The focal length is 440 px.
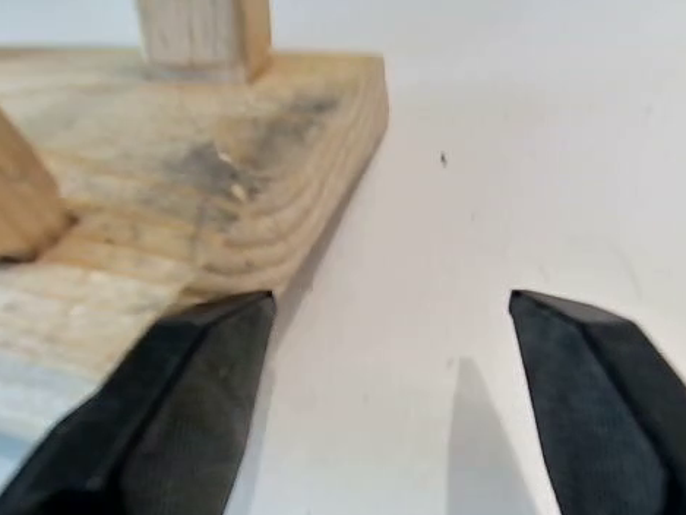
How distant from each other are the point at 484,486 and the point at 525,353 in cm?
3.7

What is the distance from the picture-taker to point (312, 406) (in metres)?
0.120

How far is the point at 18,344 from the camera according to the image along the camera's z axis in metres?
0.089

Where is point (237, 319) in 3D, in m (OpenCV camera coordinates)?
(-0.019, 0.012, 0.083)

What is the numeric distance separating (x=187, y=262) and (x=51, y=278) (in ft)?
0.094

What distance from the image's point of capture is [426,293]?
0.135 meters

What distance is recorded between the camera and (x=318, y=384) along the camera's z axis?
12.4cm

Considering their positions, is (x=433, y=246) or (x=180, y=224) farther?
(x=433, y=246)

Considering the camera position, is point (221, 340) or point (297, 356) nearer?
point (221, 340)

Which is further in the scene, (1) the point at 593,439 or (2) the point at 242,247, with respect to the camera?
(2) the point at 242,247

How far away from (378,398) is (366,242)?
0.182ft

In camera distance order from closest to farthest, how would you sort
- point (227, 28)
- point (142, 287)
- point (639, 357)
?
point (639, 357) → point (142, 287) → point (227, 28)

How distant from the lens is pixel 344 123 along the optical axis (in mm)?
146

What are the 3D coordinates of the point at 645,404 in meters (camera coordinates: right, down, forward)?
(0.039, 0.019, 0.054)

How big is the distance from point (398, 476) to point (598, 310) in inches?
2.46

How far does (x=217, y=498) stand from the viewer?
7.2 centimetres

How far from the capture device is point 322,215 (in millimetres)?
137

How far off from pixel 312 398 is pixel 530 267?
0.077 metres

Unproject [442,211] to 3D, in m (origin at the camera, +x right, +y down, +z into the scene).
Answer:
(0.035, -0.016, 0.154)

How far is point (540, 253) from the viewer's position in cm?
13.6

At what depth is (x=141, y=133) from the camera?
14.2cm

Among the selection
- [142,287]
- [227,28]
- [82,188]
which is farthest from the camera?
[227,28]

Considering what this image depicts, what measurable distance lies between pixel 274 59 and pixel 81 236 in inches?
4.07
